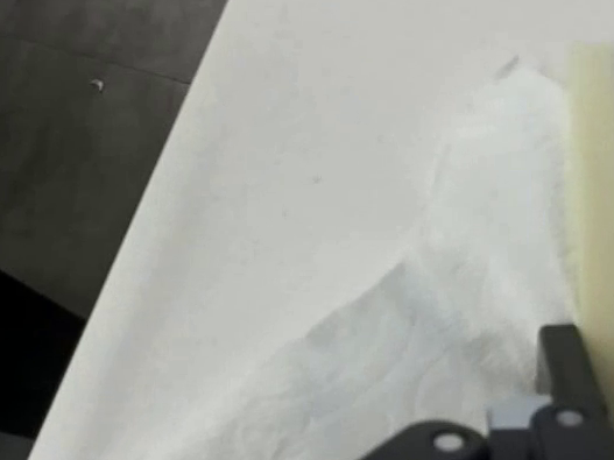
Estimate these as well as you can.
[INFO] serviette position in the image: (465, 290)
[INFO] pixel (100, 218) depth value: 1056mm
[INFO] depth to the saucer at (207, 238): not in frame
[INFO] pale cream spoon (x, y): not in view
